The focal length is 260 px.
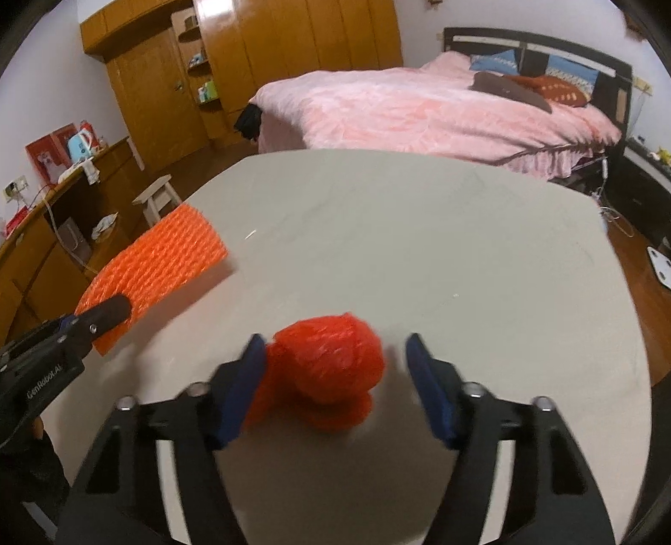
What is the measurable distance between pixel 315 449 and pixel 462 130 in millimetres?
626

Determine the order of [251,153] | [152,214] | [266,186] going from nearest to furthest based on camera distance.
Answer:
[266,186] → [152,214] → [251,153]

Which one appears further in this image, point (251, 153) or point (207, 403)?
point (251, 153)

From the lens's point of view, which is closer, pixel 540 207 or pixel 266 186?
pixel 540 207

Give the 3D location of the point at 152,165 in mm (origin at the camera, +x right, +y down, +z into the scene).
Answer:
(-2389, -1401, 2592)

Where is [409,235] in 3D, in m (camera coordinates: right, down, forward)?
(0.060, -0.030, 0.205)

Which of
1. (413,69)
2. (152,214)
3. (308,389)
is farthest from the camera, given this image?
(413,69)

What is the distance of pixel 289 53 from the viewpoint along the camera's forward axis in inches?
80.86

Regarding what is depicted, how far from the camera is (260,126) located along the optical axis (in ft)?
4.498

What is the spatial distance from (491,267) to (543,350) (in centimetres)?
7.4

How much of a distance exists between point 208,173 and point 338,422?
2443 millimetres

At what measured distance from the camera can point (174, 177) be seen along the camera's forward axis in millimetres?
2276

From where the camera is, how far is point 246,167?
1.283 ft

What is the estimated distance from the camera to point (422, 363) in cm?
8.9

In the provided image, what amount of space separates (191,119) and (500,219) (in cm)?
349.8

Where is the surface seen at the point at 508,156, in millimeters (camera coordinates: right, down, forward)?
(438, -297, 509)

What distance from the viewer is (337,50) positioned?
2.175 m

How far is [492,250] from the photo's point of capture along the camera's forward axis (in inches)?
7.03

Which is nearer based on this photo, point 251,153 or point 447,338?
point 447,338

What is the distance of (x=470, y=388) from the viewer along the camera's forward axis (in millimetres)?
69

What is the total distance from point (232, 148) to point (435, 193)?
9.224 feet

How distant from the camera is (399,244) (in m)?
0.199

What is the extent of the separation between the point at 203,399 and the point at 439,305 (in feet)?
0.460
